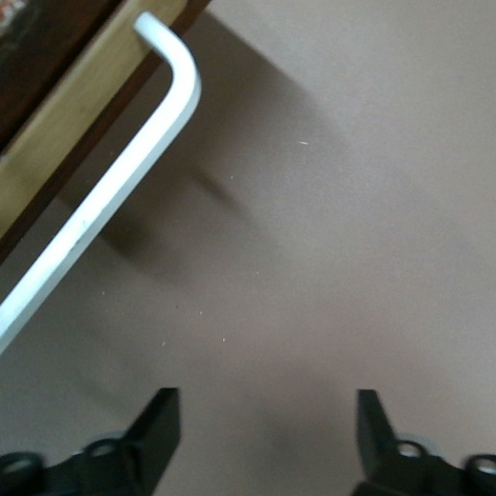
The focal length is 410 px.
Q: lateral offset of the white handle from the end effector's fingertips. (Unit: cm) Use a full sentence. Relative to the jaws, the side-to-side position of the white handle is 3.2 cm left.
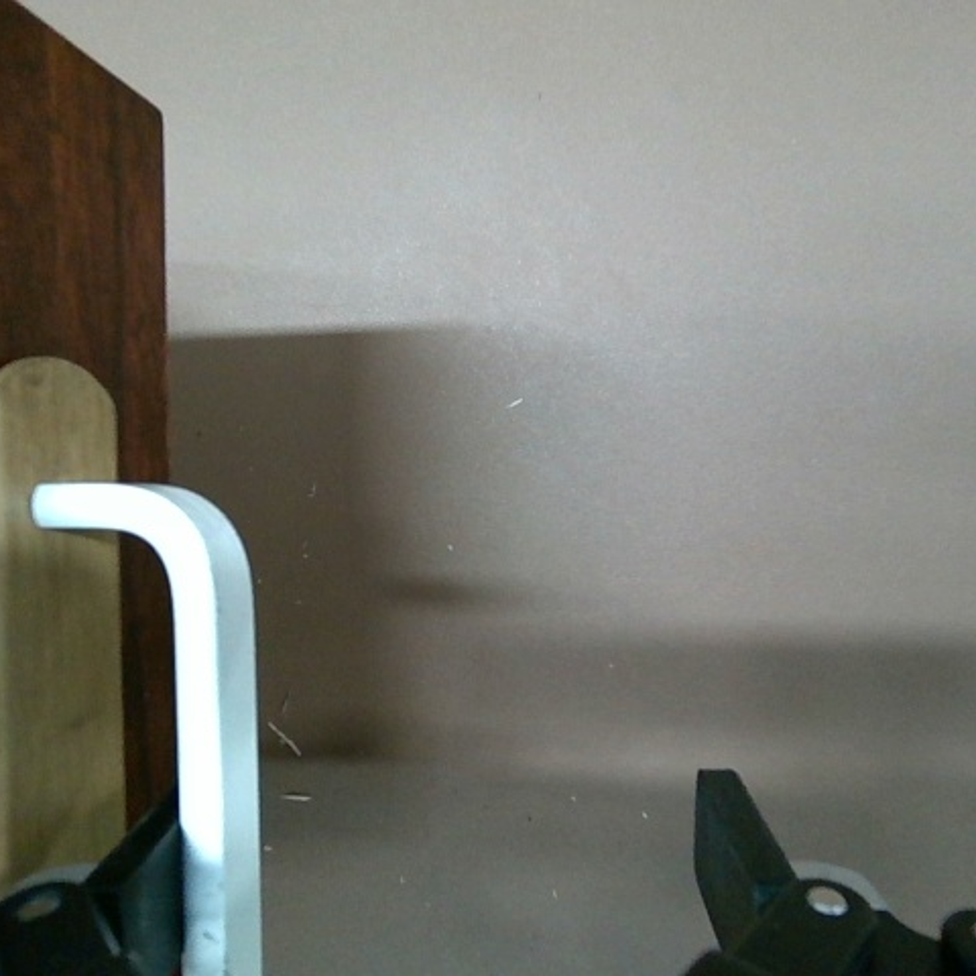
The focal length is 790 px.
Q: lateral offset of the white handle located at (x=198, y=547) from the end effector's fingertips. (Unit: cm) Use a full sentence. Relative to the jaws, the side-to-side position of the white handle located at (x=198, y=547) is 3.9 cm left.
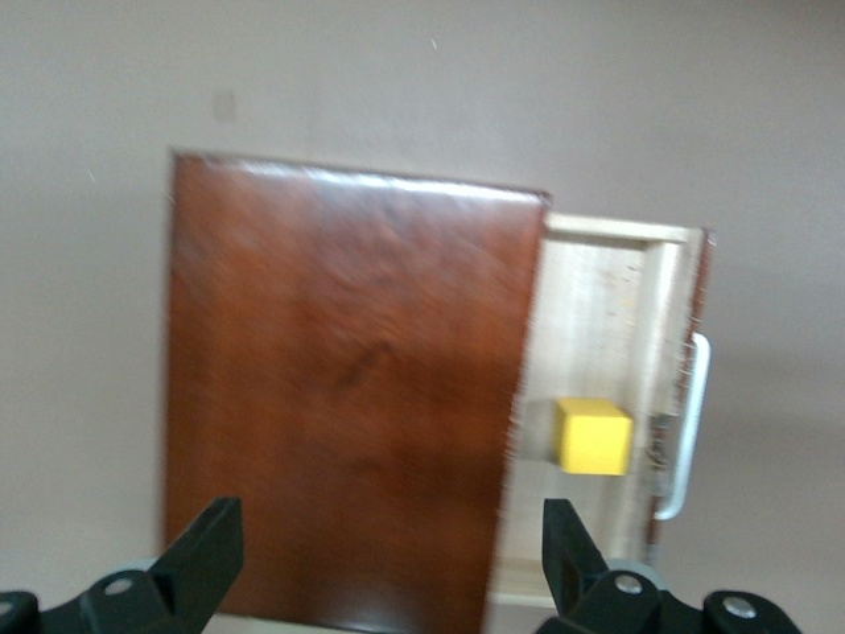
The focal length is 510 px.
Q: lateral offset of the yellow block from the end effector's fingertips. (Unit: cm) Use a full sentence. Relative to the jaws, the side-to-side position of the yellow block is 14.3 cm right.
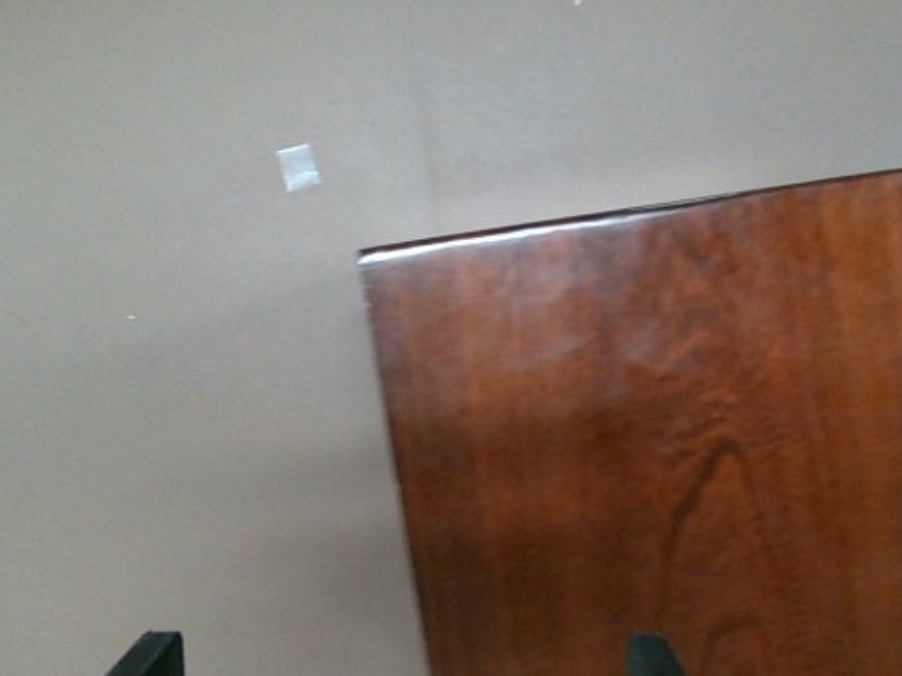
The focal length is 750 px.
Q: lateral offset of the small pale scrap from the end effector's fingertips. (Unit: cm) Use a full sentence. Relative to the jaws, the side-to-side position of the small pale scrap is 10.2 cm left.
